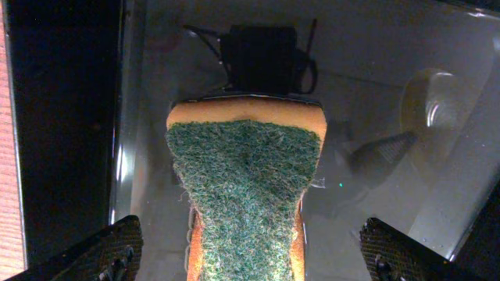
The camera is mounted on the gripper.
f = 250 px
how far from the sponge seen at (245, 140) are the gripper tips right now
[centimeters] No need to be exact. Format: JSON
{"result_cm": 4}

